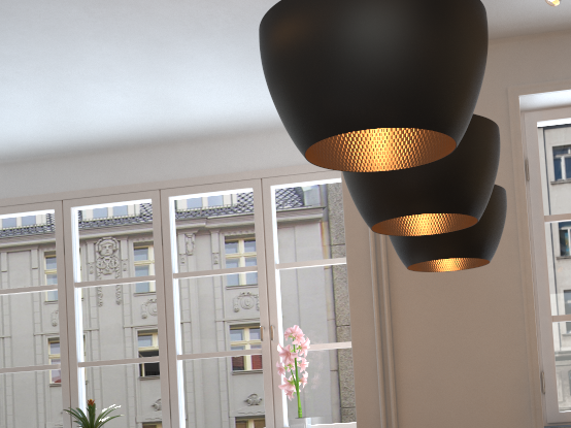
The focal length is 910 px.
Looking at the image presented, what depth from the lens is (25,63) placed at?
486 centimetres

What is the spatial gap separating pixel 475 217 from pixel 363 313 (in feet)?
8.08

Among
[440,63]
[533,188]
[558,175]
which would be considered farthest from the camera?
[558,175]

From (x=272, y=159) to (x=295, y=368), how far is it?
54.1 inches

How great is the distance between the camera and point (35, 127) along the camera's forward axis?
19.1ft

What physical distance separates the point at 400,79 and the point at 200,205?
63.0 m

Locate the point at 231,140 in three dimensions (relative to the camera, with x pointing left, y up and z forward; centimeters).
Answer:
(34, 46, 608)

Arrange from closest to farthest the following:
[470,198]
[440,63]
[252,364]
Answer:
1. [440,63]
2. [470,198]
3. [252,364]

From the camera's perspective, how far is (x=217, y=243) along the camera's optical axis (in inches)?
2496

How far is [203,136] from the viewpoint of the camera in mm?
6114

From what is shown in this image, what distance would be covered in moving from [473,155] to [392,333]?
8.30 ft

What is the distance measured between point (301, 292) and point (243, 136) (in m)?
55.2

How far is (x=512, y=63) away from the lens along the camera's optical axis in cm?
472

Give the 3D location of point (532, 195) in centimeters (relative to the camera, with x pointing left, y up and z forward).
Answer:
(-130, 10, 479)

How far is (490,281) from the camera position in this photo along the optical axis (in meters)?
4.53

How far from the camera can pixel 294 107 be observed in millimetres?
1596

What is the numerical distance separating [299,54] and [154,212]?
4.65 metres

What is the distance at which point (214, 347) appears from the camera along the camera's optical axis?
61945mm

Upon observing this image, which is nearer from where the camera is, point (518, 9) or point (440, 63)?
point (440, 63)

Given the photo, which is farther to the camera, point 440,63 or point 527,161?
point 527,161

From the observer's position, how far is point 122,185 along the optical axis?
621cm

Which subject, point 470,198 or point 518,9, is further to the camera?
point 518,9

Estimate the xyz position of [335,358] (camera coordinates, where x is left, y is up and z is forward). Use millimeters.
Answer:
(-3243, -9406, 59201)
